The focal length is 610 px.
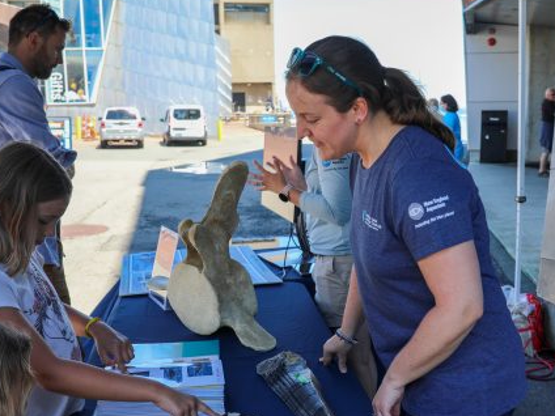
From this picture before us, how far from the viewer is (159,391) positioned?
1.38m

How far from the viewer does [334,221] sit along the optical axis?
2370mm

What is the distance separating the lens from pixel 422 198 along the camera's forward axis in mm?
1271

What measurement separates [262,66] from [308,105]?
199 feet

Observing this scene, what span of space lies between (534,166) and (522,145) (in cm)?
933

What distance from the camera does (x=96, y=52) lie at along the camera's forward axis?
1162 inches

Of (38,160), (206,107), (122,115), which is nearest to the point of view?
(38,160)

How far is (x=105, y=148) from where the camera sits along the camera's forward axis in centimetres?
2196

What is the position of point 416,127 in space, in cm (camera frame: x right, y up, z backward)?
(33, 19, -142)

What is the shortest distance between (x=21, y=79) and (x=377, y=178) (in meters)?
2.04

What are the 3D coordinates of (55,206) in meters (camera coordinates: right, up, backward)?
(-0.56, 0.00, -1.60)

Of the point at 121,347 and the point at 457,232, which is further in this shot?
the point at 121,347

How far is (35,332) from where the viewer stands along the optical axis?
1.41m

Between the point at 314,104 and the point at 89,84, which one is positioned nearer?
the point at 314,104

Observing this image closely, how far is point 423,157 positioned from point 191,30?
1406 inches

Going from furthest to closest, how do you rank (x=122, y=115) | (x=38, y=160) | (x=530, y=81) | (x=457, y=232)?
(x=122, y=115)
(x=530, y=81)
(x=38, y=160)
(x=457, y=232)

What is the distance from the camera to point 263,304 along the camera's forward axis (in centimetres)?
255

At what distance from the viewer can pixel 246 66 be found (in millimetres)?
60270

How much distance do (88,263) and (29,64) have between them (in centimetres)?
387

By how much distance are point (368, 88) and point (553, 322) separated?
3113 mm

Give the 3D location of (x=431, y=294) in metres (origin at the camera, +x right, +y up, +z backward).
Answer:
(0.35, -0.20, -1.38)

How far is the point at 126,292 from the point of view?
269cm

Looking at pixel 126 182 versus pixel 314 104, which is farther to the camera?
pixel 126 182
